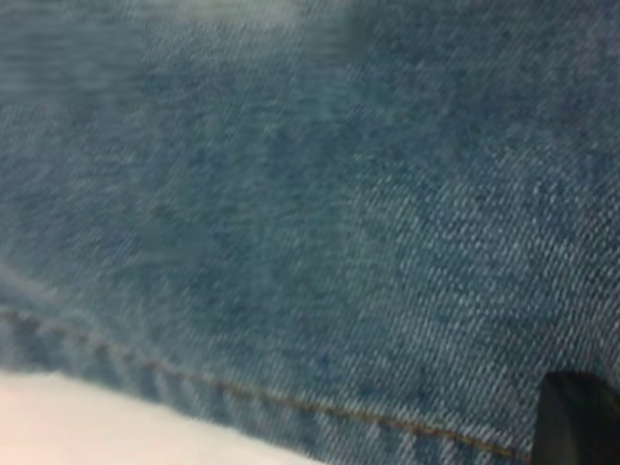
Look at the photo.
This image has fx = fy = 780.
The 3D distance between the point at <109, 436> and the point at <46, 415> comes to 0.7 inches.
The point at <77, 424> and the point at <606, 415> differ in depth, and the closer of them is the point at <606, 415>.
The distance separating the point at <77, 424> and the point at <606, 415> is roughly 6.4 inches.
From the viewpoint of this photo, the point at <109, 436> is 8.9 inches away.
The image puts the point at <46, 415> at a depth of 8.9 inches.
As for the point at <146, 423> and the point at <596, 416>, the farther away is the point at <146, 423>.
